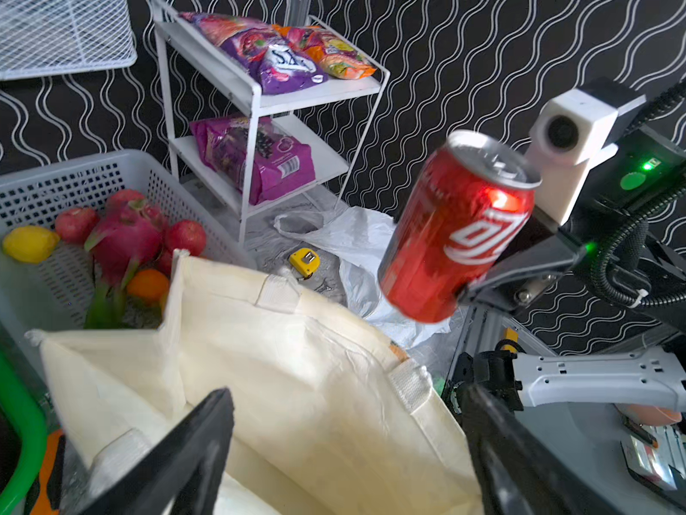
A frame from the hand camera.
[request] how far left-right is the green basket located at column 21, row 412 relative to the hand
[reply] left by 330 millimetres
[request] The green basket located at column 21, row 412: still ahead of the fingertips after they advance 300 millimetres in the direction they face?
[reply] no
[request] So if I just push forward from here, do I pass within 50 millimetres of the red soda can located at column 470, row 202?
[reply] no
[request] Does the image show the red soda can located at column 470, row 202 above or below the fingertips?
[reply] above
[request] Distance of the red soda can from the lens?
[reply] 144 millimetres
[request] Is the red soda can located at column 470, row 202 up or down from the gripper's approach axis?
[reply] up
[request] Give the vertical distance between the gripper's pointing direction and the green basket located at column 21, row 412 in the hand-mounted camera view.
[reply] down by 188 millimetres
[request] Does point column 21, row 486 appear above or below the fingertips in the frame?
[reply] below
